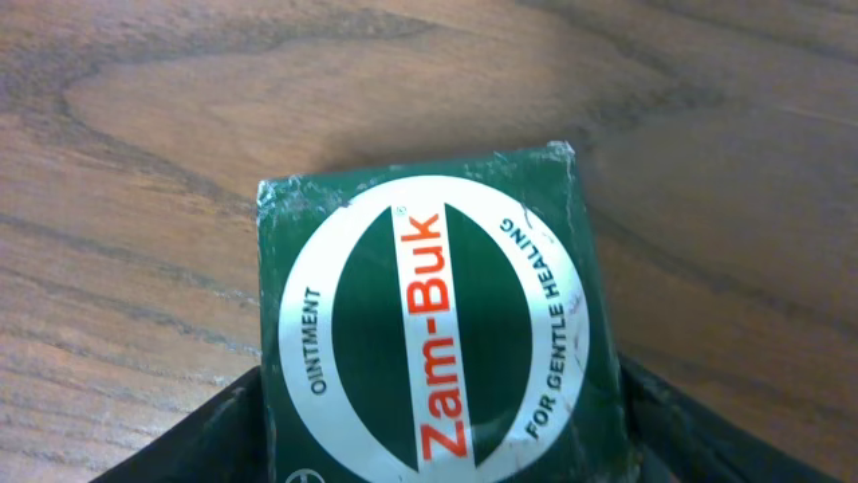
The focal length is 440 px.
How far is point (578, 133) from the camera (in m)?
0.11
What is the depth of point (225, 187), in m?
0.11
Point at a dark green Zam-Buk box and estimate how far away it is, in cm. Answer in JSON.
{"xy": [443, 368], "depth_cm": 7.5}
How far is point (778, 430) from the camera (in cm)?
9.9
